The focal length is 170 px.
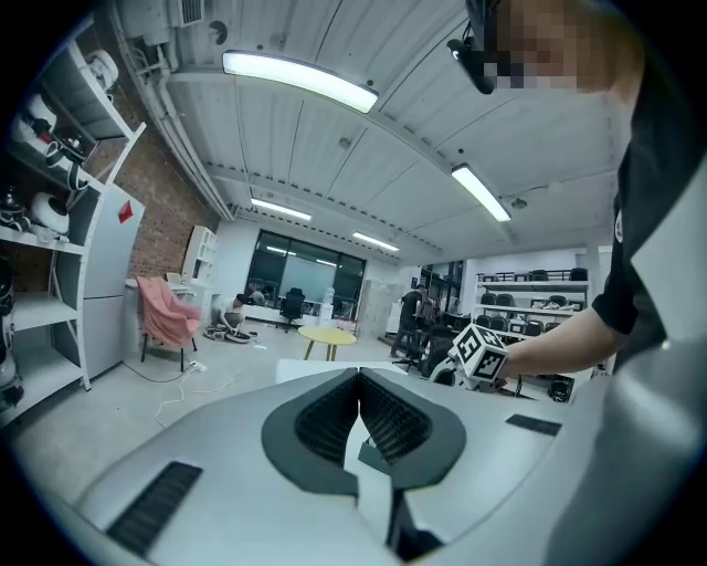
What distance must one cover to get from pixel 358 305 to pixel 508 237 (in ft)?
14.27

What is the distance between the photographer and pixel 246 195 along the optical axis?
318.7cm

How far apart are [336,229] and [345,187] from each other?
1.92 meters

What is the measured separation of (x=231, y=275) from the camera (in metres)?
3.96

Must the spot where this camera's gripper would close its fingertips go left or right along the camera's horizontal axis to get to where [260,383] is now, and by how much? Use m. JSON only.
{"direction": "left", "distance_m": 1.162}

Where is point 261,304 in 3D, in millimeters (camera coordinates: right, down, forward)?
(-2765, 576, 4425)

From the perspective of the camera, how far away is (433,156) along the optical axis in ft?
4.83

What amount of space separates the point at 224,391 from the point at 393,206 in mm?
3678

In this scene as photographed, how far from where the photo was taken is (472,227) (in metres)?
2.83

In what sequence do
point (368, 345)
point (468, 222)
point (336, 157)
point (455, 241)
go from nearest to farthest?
point (336, 157), point (468, 222), point (455, 241), point (368, 345)

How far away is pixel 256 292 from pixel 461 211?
17.266 feet

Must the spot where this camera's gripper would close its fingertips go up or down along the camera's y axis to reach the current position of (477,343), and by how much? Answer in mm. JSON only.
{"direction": "down", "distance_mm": 50}

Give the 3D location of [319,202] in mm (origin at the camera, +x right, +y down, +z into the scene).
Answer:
(-718, -1587, 3001)

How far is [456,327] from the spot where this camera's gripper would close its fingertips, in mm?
1867

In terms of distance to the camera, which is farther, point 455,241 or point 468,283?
point 468,283

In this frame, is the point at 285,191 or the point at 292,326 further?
the point at 292,326

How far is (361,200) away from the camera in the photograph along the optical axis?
9.669ft

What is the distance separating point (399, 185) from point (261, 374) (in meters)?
3.33

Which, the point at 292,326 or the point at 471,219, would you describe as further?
the point at 292,326

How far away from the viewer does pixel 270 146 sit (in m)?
1.81

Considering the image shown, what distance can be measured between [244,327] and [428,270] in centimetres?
546.0

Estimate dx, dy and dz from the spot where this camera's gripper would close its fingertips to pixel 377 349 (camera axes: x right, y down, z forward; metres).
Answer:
(0.506, 1.600, 3.934)

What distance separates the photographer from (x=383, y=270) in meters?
5.45

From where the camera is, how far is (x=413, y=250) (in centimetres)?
447.6

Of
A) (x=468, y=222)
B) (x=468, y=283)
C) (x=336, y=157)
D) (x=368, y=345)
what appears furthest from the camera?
(x=468, y=283)

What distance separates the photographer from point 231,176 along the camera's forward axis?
2293 millimetres

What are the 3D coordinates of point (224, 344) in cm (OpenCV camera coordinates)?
(-215.1, 97.4, 221.7)
